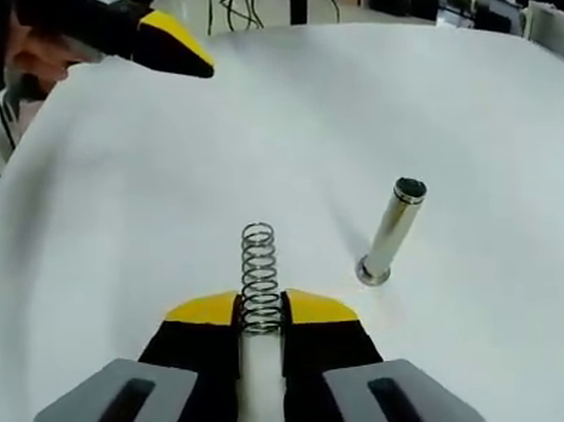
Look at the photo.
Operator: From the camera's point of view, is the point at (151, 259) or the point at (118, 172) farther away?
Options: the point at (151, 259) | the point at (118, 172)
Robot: the point at (118, 172)
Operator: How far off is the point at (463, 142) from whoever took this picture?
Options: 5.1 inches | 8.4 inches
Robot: 8.4 inches
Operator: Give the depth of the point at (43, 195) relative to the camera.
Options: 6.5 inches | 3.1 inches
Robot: 6.5 inches
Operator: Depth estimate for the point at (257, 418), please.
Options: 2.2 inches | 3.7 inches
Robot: 3.7 inches
